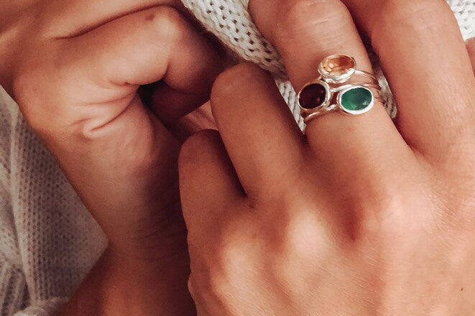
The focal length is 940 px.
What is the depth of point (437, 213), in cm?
22.4
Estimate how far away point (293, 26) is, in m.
0.224
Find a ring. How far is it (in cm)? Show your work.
Pixel: (338, 89)
Opposite edges: (297, 100), (376, 80)
Size in pixels = sqrt((376 - 297)**2 + (100 - 80)**2) = 81 px
Physical size ~ 1.9 cm
Distance = focal length * physical size / size in pixels = 940 * 1.9 / 81 = 22.0 cm
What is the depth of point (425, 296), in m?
0.230
